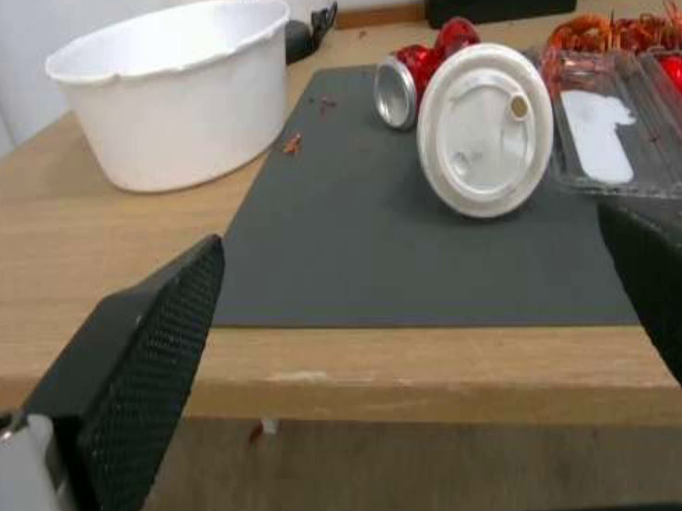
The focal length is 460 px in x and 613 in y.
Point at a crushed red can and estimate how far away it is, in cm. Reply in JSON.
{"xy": [403, 76], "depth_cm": 42.1}
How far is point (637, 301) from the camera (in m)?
0.104
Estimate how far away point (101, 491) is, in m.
0.070
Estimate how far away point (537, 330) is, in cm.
24.6
